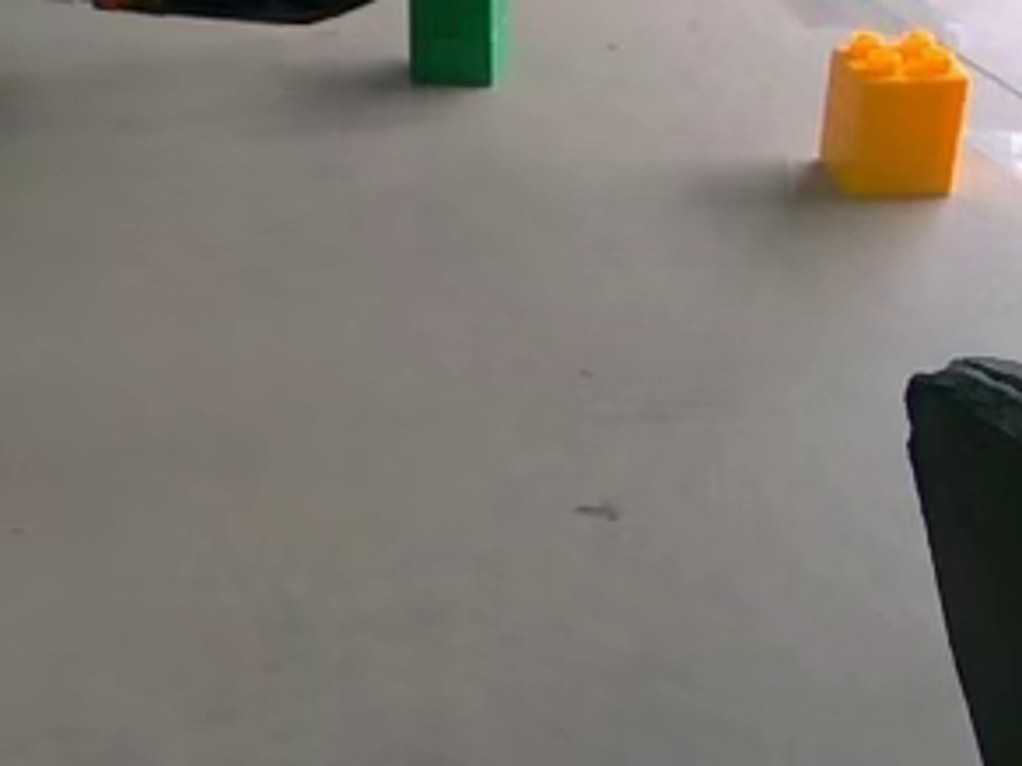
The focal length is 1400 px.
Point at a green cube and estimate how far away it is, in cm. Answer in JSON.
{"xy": [460, 1], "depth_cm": 48.4}
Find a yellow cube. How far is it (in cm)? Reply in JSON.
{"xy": [894, 120], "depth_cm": 38.9}
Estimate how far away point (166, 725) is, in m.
0.241
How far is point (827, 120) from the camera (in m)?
0.414
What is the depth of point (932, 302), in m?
0.345
